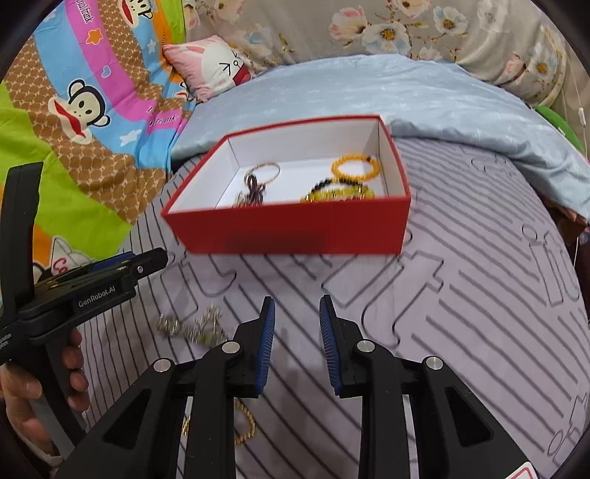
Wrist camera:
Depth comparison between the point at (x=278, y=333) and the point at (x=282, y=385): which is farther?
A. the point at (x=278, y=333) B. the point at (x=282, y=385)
A. the point at (x=278, y=333)
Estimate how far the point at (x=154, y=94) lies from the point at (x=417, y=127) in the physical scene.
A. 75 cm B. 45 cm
A. 75 cm
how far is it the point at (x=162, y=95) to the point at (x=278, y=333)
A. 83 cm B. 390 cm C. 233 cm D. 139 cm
A. 83 cm
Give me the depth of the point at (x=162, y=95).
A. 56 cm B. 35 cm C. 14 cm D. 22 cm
A. 56 cm
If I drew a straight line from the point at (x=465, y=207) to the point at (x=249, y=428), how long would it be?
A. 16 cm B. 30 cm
B. 30 cm
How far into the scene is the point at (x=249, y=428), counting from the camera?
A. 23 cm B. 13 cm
B. 13 cm
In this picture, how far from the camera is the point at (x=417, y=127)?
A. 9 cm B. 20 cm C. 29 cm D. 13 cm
C. 29 cm
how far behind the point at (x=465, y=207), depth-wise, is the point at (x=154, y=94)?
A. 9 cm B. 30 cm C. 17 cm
B. 30 cm
